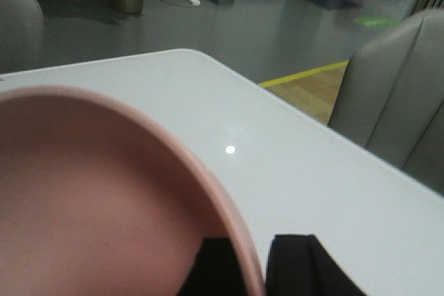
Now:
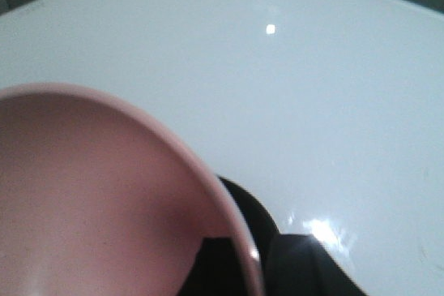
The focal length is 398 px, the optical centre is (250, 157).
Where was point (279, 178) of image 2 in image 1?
out of view
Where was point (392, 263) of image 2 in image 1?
out of view
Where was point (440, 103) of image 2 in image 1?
[415, 281]
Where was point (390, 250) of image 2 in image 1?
out of view
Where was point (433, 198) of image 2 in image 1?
out of view
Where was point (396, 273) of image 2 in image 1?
out of view
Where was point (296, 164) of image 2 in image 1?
out of view
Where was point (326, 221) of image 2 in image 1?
out of view
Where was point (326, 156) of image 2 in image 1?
out of view
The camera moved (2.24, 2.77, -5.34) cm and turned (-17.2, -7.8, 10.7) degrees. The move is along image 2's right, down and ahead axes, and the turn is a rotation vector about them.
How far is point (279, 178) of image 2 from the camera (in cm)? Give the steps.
In image 1: out of view, so can't triangulate
Depth ≈ 40.7 cm
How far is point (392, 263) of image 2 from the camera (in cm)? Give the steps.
In image 1: out of view, so can't triangulate
Depth ≈ 35.2 cm
